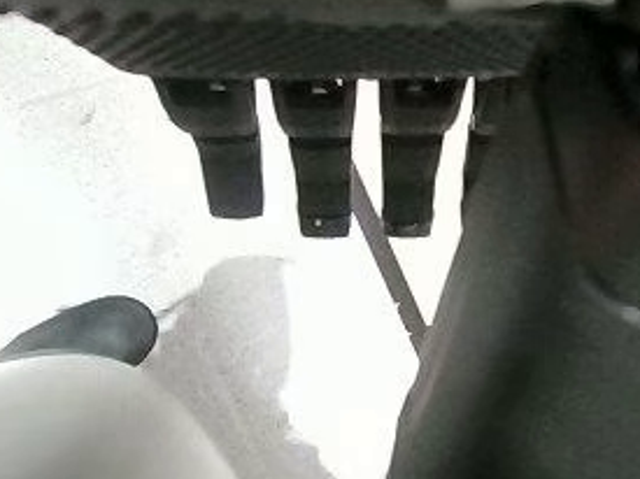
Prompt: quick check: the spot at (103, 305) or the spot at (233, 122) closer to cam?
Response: the spot at (233, 122)

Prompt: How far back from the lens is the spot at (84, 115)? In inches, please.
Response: about 23.4 inches

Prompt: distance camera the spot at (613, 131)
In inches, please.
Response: about 1.9 inches

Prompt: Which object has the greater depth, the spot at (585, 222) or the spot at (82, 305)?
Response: the spot at (82, 305)

